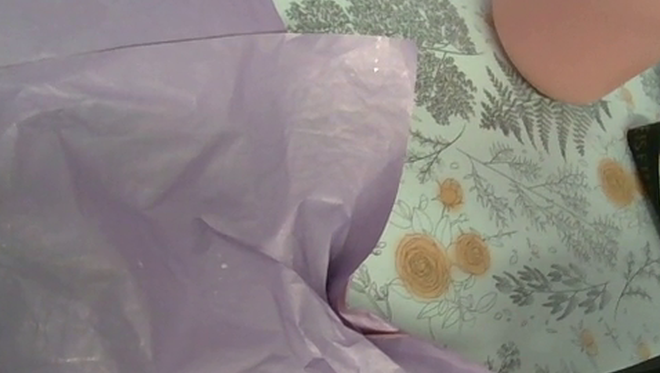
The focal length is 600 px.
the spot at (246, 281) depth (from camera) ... 227mm.
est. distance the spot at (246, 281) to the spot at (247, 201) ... 32mm.
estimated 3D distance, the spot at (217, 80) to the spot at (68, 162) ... 59mm.
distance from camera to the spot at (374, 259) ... 326mm.
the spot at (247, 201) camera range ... 237mm.
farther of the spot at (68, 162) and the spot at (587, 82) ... The spot at (587, 82).
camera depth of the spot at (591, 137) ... 472mm.
